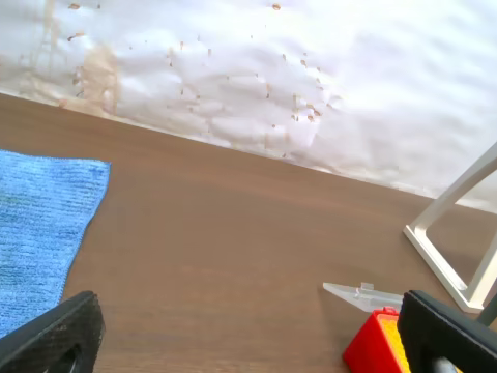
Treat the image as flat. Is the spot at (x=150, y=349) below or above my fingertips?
below
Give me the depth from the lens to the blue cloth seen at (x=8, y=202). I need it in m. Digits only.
0.332
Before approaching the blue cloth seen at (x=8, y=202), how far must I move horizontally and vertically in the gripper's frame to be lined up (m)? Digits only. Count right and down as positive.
-0.247, 0.087
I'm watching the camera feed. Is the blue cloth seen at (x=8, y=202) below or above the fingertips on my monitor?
above
